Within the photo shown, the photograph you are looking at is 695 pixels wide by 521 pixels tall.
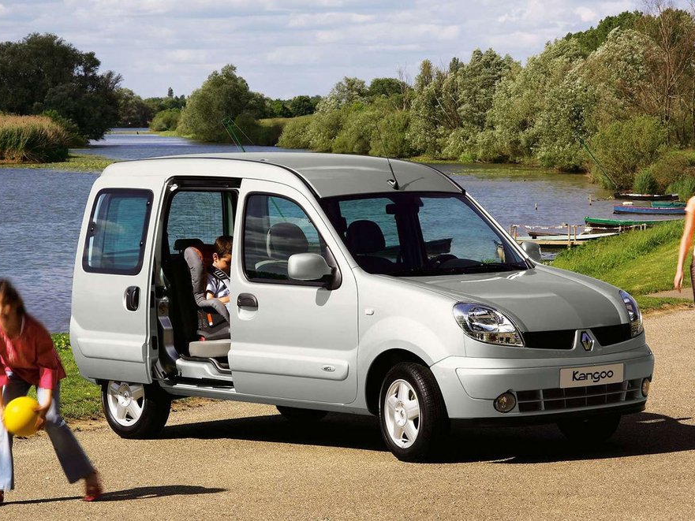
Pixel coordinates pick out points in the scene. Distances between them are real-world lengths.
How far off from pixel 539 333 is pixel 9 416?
129 inches

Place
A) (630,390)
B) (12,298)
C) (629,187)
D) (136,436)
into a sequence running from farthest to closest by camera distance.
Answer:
1. (629,187)
2. (136,436)
3. (630,390)
4. (12,298)

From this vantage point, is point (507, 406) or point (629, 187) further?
point (629, 187)

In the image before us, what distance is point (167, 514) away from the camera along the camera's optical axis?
6.97 meters

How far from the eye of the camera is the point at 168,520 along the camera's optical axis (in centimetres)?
681

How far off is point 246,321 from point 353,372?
3.24 feet

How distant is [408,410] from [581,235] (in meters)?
43.0

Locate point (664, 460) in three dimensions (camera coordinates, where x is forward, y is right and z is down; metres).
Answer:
(8.09, 2.08, 1.32)

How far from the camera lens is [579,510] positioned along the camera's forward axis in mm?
6742

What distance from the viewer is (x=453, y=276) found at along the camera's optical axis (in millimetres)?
8473

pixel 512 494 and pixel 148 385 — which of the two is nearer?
pixel 512 494

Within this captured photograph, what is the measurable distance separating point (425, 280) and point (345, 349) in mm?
713

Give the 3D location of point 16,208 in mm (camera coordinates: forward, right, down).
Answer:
(62555, -16868, -2651)

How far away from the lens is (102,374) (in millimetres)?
9848

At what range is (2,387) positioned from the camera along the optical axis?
23.5 feet

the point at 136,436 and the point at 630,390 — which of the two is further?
the point at 136,436

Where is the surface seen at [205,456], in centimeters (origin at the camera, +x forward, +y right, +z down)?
(888, -103, 142)

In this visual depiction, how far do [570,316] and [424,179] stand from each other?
1.88 metres

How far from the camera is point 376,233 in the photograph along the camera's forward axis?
8634mm

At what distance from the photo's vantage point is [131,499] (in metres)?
7.45

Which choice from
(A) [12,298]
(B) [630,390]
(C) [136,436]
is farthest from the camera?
(C) [136,436]

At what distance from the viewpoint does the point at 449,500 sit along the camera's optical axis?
7.01 m

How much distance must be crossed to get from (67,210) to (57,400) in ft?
181
